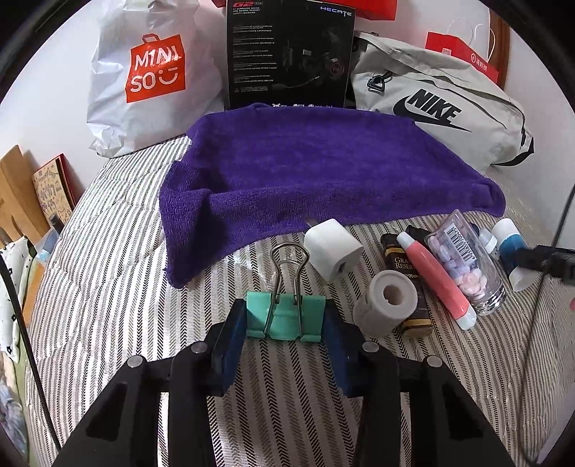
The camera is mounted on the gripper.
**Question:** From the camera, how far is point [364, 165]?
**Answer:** 0.228 m

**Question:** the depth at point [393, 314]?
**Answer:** 0.096 m

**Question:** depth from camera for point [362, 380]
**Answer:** 0.062 m

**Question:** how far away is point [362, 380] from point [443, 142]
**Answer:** 0.406 m

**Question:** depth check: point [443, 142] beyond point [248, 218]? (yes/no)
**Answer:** Yes

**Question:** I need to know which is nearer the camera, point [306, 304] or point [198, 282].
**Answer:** Point [306, 304]

